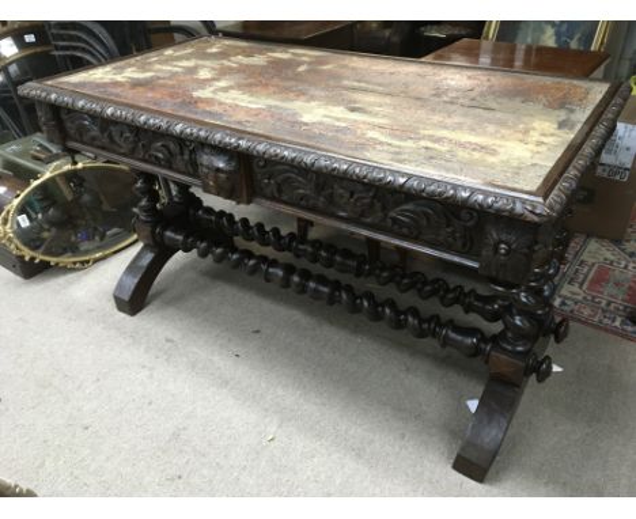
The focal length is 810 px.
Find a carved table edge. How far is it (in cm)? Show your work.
Location: (349, 167)
Edge pixels: (19, 90), (574, 188)
Size in pixels = √((574 - 19)² + (188 - 90)²) = 564 px
Physical size ≈ 115.3 cm
Depth = focal length · physical size / size in pixels = 810 · 115.3 / 564 = 165.6 cm
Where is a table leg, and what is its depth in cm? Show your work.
Location: (513, 368)
Edge pixels: (469, 477), (553, 260)
Size in pixels = √((553 - 469)² + (477 - 260)²) = 233 px
Physical size ≈ 55.7 cm
Depth = focal length · physical size / size in pixels = 810 · 55.7 / 233 = 193.6 cm
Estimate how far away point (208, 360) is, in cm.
233.0
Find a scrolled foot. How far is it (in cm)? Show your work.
Location: (487, 430)
Edge pixels: (466, 476), (507, 383)
Size in pixels = √((507 - 466)² + (476 - 383)²) = 102 px
Physical size ≈ 24.2 cm
Depth = focal length · physical size / size in pixels = 810 · 24.2 / 102 = 192.2 cm
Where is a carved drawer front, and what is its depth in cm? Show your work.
Location: (368, 205)
Edge pixels: (252, 175), (477, 235)
Size in pixels = √((477 - 252)² + (235 - 175)²) = 233 px
Physical size ≈ 49.6 cm
Depth = focal length · physical size / size in pixels = 810 · 49.6 / 233 = 172.4 cm
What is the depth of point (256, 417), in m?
2.138
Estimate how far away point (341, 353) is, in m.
2.337
